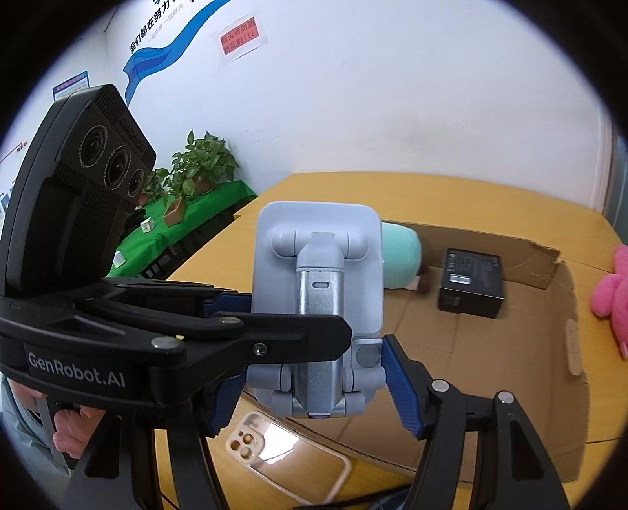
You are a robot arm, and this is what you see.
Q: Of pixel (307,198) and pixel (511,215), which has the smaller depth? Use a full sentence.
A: When pixel (307,198) and pixel (511,215) are compared by distance to the camera, the closer is pixel (511,215).
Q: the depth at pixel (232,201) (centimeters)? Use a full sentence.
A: As far as I can tell, pixel (232,201) is 120.4cm from the camera.
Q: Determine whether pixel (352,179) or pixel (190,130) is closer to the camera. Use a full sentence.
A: The nearer to the camera, of pixel (352,179) and pixel (190,130), is pixel (352,179).
